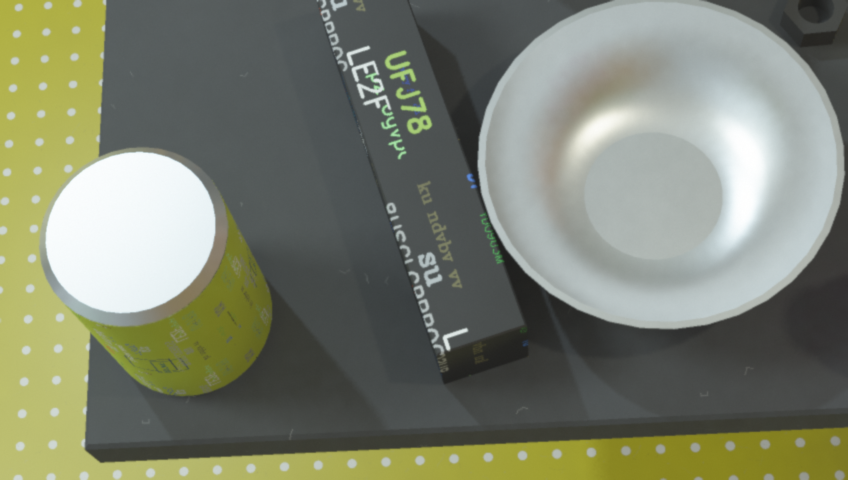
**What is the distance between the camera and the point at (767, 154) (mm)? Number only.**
696

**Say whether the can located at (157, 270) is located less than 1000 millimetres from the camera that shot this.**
Yes

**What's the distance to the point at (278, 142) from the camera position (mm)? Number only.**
732

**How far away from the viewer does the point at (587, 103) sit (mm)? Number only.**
714

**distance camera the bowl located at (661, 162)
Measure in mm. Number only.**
709

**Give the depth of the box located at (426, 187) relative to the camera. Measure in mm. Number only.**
669

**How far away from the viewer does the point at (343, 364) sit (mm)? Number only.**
691

